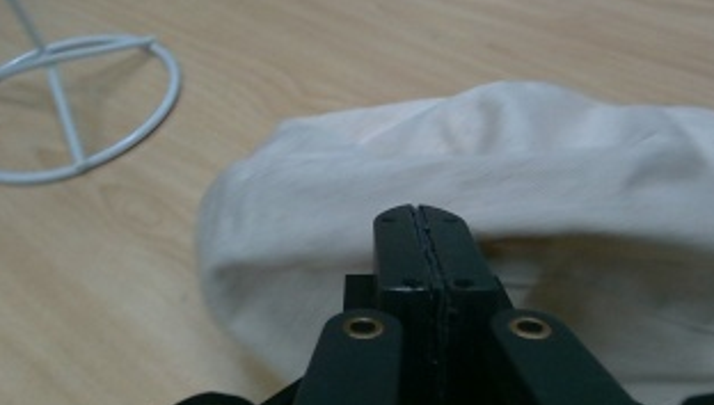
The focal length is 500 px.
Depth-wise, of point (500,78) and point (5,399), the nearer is point (5,399).
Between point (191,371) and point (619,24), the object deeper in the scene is point (619,24).
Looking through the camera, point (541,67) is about 31.2cm away.
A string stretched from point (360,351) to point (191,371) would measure 15.8cm.
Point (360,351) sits 6.7cm from the camera.
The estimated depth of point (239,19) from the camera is 36.6cm.
